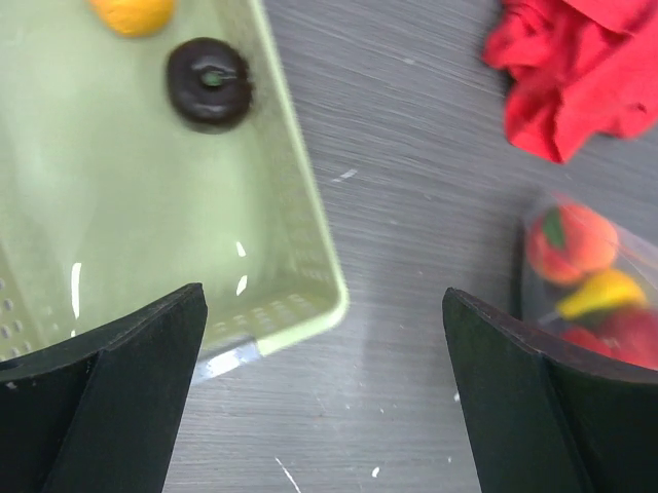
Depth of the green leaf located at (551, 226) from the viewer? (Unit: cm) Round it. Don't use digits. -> Thirty-five centimetres.
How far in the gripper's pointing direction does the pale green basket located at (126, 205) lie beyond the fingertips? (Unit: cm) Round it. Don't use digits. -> Thirteen centimetres.
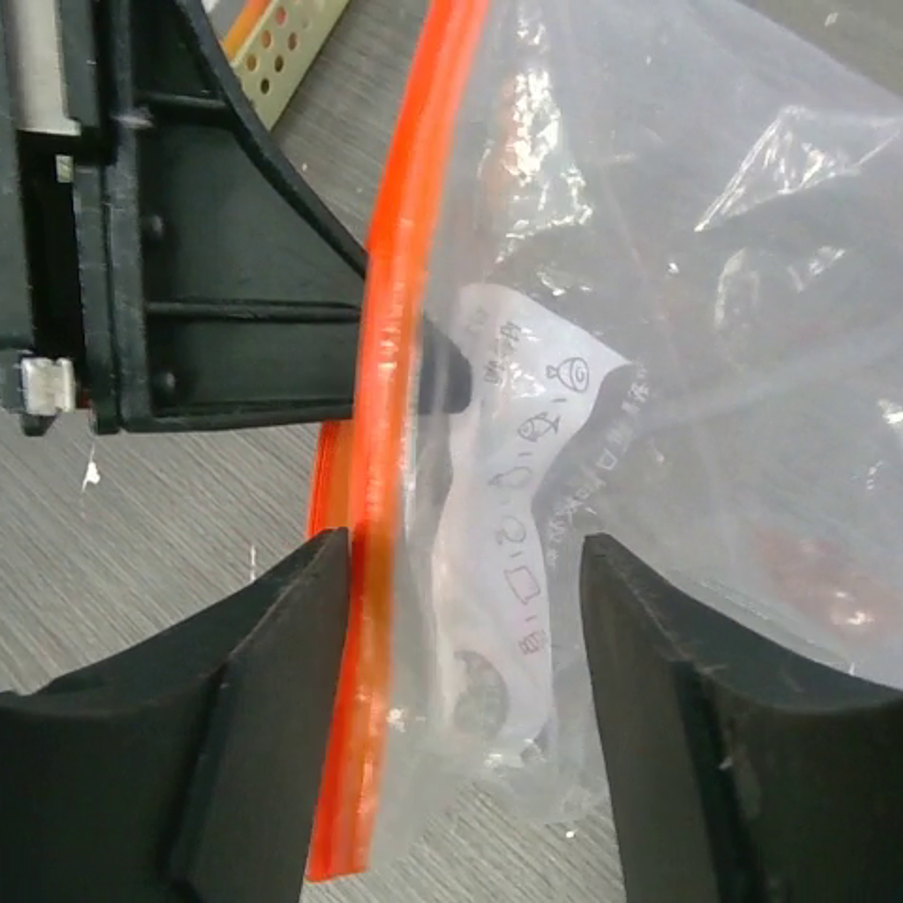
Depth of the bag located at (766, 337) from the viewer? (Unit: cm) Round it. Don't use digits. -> Thirty centimetres.
